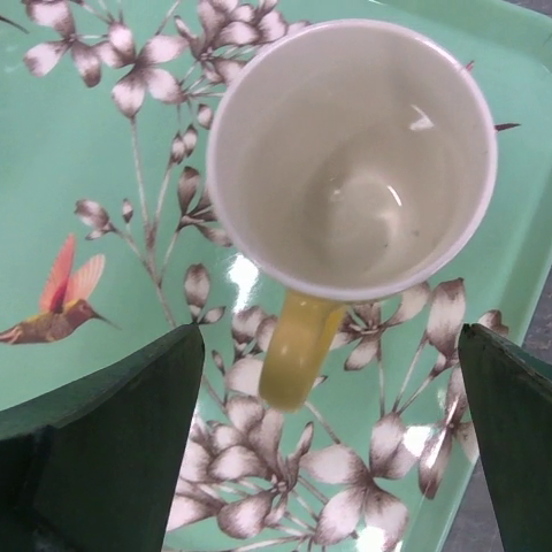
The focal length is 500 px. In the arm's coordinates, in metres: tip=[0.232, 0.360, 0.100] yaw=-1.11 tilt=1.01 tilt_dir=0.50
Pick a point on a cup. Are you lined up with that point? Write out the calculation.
Cup: at (352, 161)
Where the gripper would land if it went straight down: (329, 333)
Error right in the image: about 0.006 m
Error up in the image: about 0.080 m
Image right, in the arm's axes = (cos(yaw), sin(yaw)) = (cos(-1.11), sin(-1.11)) = (0.445, -0.896)
Image up, in the arm's axes = (-sin(yaw), cos(yaw)) = (0.896, 0.445)
Move = error right * image right + error up * image up = 0.006 * (0.445, -0.896) + 0.080 * (0.896, 0.445) = (0.074, 0.030) m
New position = tip + move = (0.232, 0.360) + (0.074, 0.030) = (0.306, 0.390) m
Distance to move = sqrt(0.074^2 + 0.030^2) = 0.080 m
Lined up (within 0.02 m)? 0.080 >= 0.02, so no
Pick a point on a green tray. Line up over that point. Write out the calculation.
Green tray: at (338, 476)
Where the gripper would land if it went straight down: (329, 333)
Error right in the image: about -0.002 m
Error up in the image: about -0.065 m
Image right, in the arm's axes = (cos(yaw), sin(yaw)) = (cos(-1.11), sin(-1.11)) = (0.445, -0.896)
Image up, in the arm's axes = (-sin(yaw), cos(yaw)) = (0.896, 0.445)
Move = error right * image right + error up * image up = -0.002 * (0.445, -0.896) + (-0.065) * (0.896, 0.445) = (-0.059, -0.027) m
New position = tip + move = (0.232, 0.360) + (-0.059, -0.027) = (0.173, 0.333) m
Distance to move = sqrt((-0.059)^2 + (-0.027)^2) = 0.065 m
Lined up to begin with (within 0.02 m)? 0.065 >= 0.02, so no
